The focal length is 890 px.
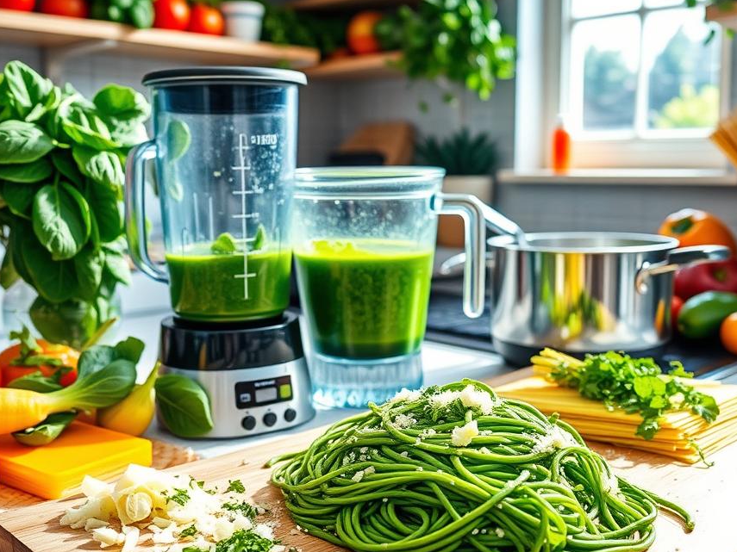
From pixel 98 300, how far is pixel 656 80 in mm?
1778

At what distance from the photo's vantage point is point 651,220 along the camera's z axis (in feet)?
7.26

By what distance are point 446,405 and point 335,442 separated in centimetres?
11

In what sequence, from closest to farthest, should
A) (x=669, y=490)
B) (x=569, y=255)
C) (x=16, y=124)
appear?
1. (x=669, y=490)
2. (x=16, y=124)
3. (x=569, y=255)

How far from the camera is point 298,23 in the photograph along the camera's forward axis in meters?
2.81

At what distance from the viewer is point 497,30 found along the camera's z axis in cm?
247

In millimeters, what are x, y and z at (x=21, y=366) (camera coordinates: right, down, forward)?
(-390, 102, 1009)

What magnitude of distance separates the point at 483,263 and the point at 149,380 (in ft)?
1.43

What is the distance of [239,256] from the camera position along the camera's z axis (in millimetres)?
985

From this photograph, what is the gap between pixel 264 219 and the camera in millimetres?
1007

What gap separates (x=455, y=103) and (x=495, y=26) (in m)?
0.33

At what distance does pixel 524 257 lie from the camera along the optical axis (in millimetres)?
1219

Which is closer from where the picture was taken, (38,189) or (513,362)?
(38,189)

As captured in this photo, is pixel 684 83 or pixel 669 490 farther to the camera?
pixel 684 83

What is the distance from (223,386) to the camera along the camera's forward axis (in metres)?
0.95

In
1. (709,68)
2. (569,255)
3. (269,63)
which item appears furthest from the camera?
(269,63)

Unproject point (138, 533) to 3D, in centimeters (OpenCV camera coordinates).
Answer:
(-18, 20, 70)

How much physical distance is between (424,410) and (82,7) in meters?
1.92

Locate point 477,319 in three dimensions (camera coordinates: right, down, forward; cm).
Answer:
(21, 8, 170)

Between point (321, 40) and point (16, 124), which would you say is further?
point (321, 40)

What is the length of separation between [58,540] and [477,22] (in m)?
2.01

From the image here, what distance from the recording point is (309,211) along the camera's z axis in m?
1.05

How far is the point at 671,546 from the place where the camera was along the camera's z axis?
68 cm
